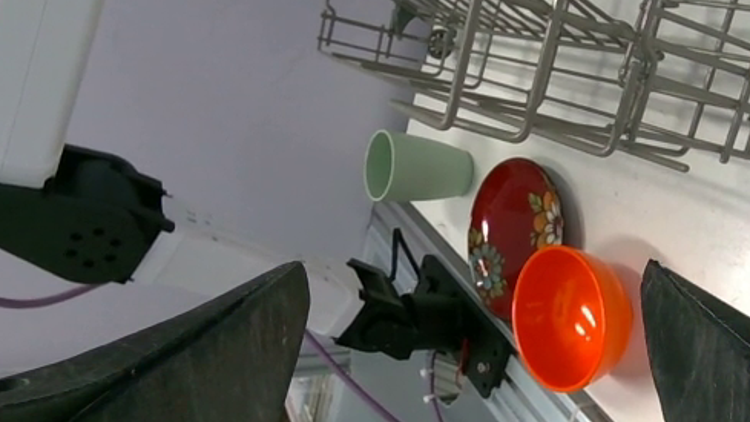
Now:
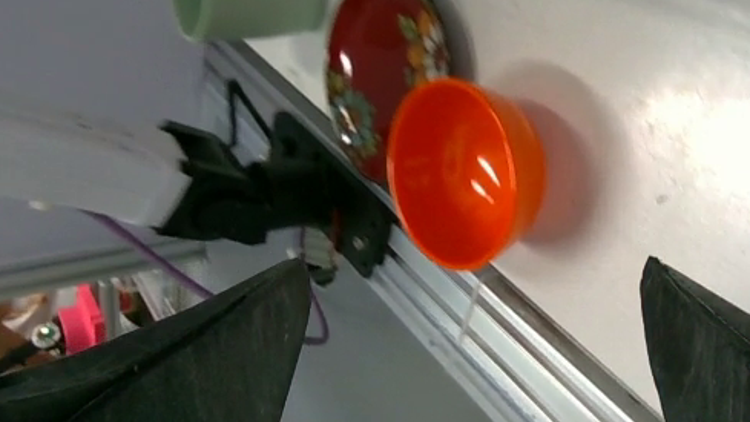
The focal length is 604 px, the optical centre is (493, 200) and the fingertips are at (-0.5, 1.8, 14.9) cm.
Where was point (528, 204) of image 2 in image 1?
[616, 344]
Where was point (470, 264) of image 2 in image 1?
[568, 388]
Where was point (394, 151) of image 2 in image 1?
[517, 295]
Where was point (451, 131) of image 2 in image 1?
[562, 284]
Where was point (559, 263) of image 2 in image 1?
[640, 395]
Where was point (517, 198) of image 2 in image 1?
[606, 337]
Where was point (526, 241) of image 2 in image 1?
[615, 375]
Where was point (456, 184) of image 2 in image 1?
[562, 325]
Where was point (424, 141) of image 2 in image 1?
[540, 290]
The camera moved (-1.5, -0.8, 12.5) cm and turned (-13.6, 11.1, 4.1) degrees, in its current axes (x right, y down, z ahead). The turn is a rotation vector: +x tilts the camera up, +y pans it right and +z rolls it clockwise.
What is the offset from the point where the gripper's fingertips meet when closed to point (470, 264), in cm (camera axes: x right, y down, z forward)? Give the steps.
Same point in image 1: (568, 388)
Lens distortion: small
With the camera's turn undone = (568, 388) rotated by (13.6, -11.1, -4.1) degrees = (457, 237)
Disparity in y = 237 - 264 = -27 px
Pixels from centre = 237 - 200 = 37 px
Depth = (focal length × move down - pixels from centre × move ahead) / disparity = (604 × (-0.8) - 37 × 12.5) / (-27) = (-483.2 - 462.5) / (-27) = -945.7 / (-27) = 35.0 cm
Right of the camera = (x - centre x) × depth / focal length = (470 - 493) × 35.0 / 604 = -1.3 cm
Down from the camera = (y - centre y) × depth / focal length = (264 - 200) × 35.0 / 604 = 3.7 cm
Offset = (right, down, depth) - fingertips = (-1.3, 3.7, 35.0) - (-0.5, 1.8, 14.9) = (-0.8, 1.9, 20.1) cm
If I closed now, would that point be between the fingertips? no
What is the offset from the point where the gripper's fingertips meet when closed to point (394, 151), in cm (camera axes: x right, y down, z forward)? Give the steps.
Same point in image 1: (517, 295)
Lens distortion: small
With the camera's turn undone = (517, 295) rotated by (13.6, -11.1, -4.1) degrees = (401, 153)
Disparity in x = 401 - 394 = 7 px, too small to triangulate
Depth by eye ≈ 38.0 cm
Right of the camera = (x - centre x) × depth / focal length = (394 - 493) × 38.0 / 604 = -6.2 cm
Down from the camera = (y - centre y) × depth / focal length = (151 - 200) × 38.0 / 604 = -3.1 cm
Offset = (right, down, depth) - fingertips = (-6.2, -3.1, 38.0) - (-0.5, 1.8, 14.9) = (-5.7, -4.9, 23.1) cm
If I closed now, would that point be between the fingertips? no
